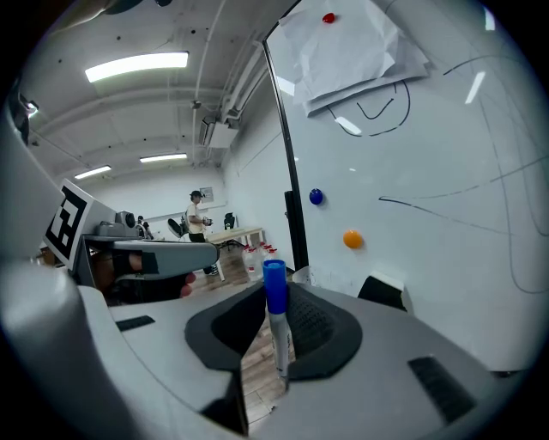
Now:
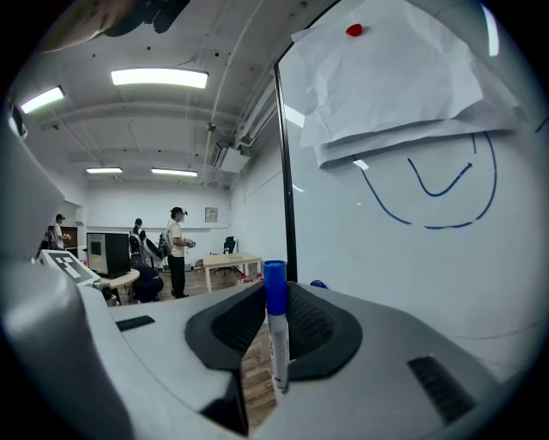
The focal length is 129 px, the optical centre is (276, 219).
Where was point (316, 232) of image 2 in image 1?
[310, 158]
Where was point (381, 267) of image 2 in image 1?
[350, 164]
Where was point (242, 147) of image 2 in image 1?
[229, 120]
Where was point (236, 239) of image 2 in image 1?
[235, 214]
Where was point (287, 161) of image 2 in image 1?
[284, 117]
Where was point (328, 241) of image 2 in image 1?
[317, 161]
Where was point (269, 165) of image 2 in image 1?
[260, 135]
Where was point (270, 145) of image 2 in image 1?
[258, 116]
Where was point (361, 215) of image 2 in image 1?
[334, 138]
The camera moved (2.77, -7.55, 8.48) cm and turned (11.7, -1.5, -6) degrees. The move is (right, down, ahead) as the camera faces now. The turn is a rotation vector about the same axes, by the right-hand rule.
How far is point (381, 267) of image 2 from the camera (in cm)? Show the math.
Match in image 1: (350, 164)
Lens distortion: too large to triangulate
Estimated depth ≈ 9.2 cm
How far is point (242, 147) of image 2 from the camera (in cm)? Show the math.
Match in image 1: (229, 120)
Lens distortion: too large to triangulate
Estimated depth ≈ 250.5 cm
